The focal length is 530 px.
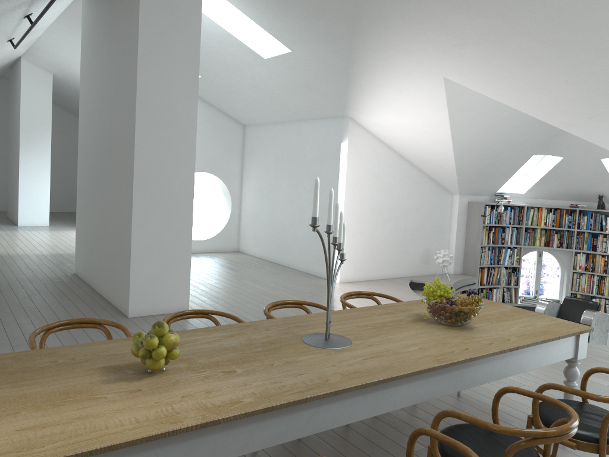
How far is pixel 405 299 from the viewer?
7.46m

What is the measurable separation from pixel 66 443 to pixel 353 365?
1274 mm

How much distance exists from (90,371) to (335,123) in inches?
265

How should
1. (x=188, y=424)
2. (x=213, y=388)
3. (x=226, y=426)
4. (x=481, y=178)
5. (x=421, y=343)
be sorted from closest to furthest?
1. (x=188, y=424)
2. (x=226, y=426)
3. (x=213, y=388)
4. (x=421, y=343)
5. (x=481, y=178)

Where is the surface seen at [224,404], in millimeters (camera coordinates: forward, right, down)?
(1967, -298, 717)

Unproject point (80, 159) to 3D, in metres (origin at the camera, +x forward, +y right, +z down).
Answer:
(7.68, -3.26, -0.77)

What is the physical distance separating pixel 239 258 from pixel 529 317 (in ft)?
23.4

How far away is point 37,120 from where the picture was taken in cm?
1309

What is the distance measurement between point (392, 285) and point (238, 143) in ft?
14.8

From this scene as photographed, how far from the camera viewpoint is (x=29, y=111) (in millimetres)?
12960

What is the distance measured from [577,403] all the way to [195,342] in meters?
2.13

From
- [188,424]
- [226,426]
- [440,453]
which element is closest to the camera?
[188,424]

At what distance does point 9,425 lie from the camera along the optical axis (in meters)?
1.73

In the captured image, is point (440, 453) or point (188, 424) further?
point (440, 453)

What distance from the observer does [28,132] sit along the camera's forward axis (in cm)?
1299

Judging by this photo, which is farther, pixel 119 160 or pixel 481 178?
pixel 481 178

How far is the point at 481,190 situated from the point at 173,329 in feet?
21.4

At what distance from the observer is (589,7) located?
4109 mm

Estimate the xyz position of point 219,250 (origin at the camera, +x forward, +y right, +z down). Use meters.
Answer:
(10.82, -1.74, 0.77)

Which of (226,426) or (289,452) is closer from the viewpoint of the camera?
(226,426)

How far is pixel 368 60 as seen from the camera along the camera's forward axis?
20.6ft

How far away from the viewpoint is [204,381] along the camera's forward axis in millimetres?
2173

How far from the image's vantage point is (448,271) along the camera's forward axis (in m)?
9.85
